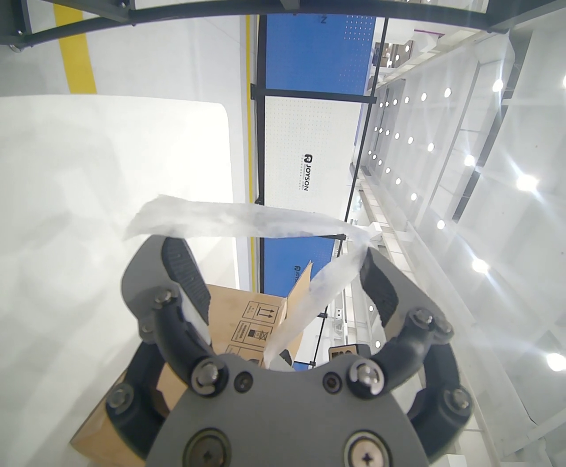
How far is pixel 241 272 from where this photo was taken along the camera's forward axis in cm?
249.6

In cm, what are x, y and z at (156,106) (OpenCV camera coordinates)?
(-14.4, -13.9, 22.2)

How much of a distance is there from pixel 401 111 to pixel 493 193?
10.761 ft

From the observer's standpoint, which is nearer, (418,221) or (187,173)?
(187,173)

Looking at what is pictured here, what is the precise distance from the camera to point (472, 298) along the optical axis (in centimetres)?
392.2

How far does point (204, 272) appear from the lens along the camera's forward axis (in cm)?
38.4

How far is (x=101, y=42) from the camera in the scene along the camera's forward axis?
653mm

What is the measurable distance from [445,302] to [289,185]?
443.7 cm

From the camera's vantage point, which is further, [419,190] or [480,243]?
[419,190]

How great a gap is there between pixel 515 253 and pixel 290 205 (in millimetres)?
3773

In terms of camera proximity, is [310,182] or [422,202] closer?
[310,182]

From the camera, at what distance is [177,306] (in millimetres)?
78

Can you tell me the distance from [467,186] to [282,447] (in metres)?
5.399

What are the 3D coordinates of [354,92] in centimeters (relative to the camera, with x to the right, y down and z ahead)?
(59.7, -128.7, 187.6)

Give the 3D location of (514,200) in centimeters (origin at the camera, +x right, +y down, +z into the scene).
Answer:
(368.5, -54.8, 316.4)

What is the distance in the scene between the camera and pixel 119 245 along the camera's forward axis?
0.206 metres

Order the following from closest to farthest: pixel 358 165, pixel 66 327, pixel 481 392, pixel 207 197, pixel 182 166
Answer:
pixel 66 327, pixel 182 166, pixel 207 197, pixel 358 165, pixel 481 392

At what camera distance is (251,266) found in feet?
9.464

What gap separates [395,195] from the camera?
20.140 feet

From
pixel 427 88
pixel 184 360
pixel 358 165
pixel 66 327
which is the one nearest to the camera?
pixel 184 360

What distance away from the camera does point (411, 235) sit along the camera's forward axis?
18.025 ft

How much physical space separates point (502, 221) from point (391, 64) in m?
4.209

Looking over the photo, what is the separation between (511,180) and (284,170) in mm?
3801
